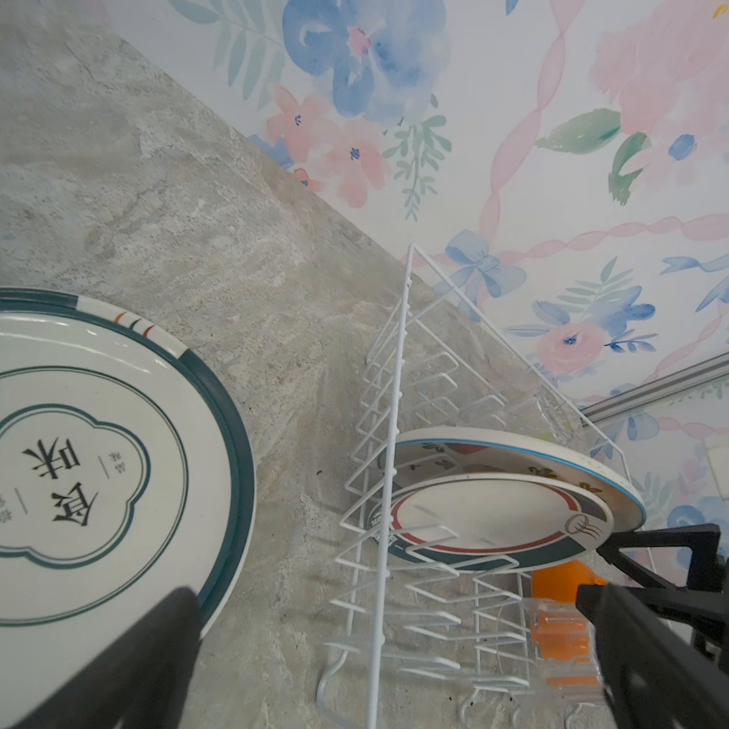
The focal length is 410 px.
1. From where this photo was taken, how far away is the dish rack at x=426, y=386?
Looks like 496 millimeters.
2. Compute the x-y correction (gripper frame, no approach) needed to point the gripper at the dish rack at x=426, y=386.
The gripper should go 39 millimeters right and 146 millimeters down.
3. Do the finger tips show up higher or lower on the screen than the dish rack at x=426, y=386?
In the 2D image, the finger tips appear lower than the dish rack at x=426, y=386.
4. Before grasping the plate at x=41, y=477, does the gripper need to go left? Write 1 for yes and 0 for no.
1
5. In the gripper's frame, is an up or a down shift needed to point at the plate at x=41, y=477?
In the gripper's frame, the vertical direction toward the plate at x=41, y=477 is down.
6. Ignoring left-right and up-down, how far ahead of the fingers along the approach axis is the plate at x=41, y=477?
99 millimeters or so.
